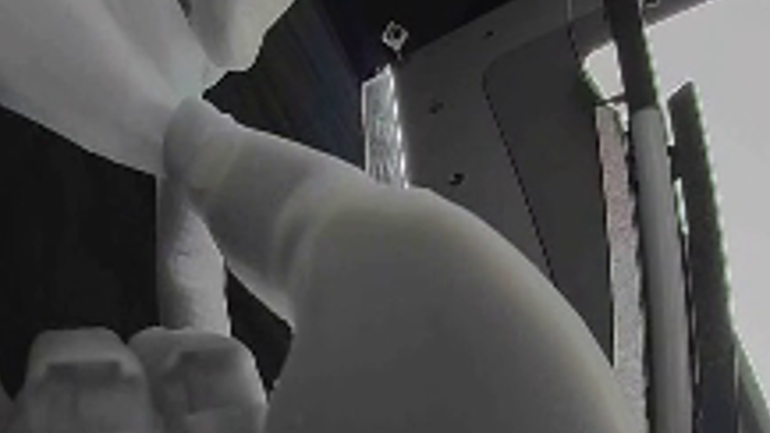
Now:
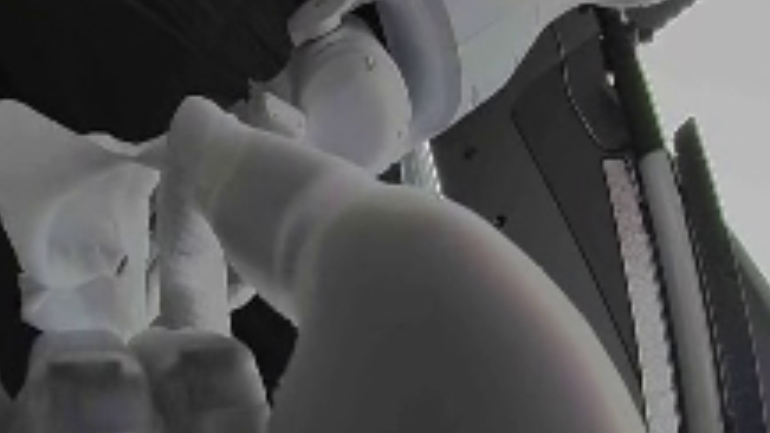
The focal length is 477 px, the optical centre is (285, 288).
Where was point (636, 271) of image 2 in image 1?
[619, 228]
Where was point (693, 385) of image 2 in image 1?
[665, 352]
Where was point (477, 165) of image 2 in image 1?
[443, 121]
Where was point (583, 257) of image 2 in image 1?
[535, 230]
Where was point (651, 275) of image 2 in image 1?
[632, 233]
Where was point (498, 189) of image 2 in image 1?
[461, 149]
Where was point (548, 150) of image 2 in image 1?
[513, 120]
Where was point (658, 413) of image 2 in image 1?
[626, 380]
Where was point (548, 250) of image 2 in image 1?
[501, 216]
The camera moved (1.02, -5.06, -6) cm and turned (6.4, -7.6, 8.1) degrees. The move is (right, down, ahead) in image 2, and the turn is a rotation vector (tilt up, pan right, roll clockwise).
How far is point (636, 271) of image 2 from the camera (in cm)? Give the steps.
In image 1: (619, 228)
Lens distortion: too large to triangulate
Depth by eye ≈ 47.2 cm
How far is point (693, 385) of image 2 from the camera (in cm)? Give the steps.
In image 1: (665, 352)
Lens distortion: too large to triangulate
Depth by eye ≈ 41.3 cm
